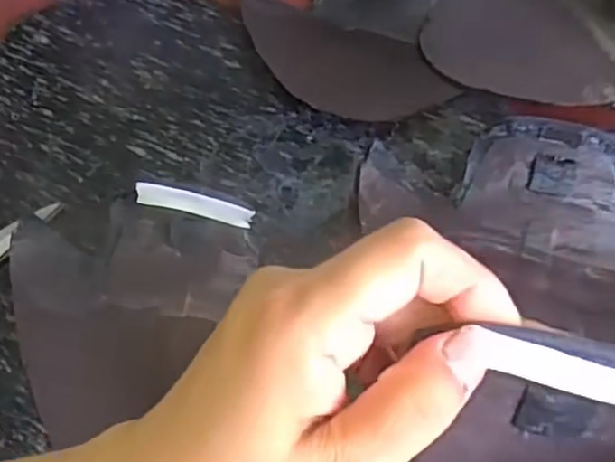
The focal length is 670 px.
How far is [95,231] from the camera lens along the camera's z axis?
39.5 centimetres

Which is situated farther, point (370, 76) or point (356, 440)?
point (370, 76)

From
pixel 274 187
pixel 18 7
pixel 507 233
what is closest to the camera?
pixel 507 233

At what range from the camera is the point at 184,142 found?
43.7cm

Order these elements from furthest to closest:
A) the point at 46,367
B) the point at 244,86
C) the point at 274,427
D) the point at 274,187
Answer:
the point at 244,86
the point at 274,187
the point at 46,367
the point at 274,427

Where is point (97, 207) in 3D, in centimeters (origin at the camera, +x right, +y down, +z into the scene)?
(-13.2, -1.5, 40.3)

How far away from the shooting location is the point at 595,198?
0.381 m

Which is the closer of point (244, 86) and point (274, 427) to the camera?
point (274, 427)

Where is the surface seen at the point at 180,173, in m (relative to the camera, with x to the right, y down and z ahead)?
(-0.083, -0.037, 0.422)

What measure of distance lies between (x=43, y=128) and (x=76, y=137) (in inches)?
0.96

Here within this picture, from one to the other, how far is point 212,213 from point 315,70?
147mm

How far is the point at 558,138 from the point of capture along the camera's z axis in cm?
38.1

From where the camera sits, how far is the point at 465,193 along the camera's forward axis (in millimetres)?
388

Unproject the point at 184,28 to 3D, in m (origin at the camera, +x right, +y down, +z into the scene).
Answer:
(-0.093, -0.150, 0.494)

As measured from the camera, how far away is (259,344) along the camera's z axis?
6.73 inches

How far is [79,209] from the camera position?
402mm

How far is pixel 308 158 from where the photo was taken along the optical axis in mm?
432

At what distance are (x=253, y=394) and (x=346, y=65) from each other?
338mm

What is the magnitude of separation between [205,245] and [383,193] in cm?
10.7

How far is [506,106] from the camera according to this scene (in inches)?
18.67

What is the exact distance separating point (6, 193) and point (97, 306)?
0.371ft

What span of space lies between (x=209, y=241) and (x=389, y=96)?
169 mm
